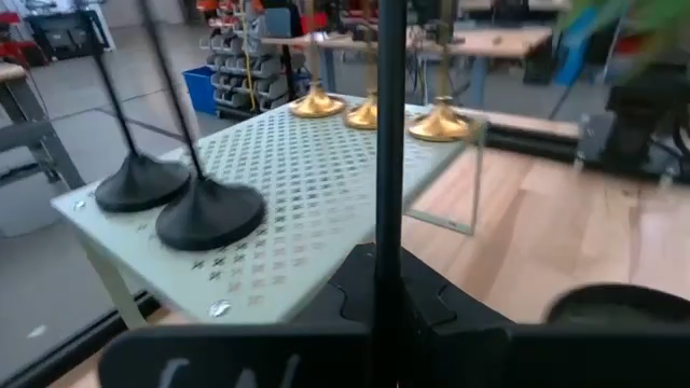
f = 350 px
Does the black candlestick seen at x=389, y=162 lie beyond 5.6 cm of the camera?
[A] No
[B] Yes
B
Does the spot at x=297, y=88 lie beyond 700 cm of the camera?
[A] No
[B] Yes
A
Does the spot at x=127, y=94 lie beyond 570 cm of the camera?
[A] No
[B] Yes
A
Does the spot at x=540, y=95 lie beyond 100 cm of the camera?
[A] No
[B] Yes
B
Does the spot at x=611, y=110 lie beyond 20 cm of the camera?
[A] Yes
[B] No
A
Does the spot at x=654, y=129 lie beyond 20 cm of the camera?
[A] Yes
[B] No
A
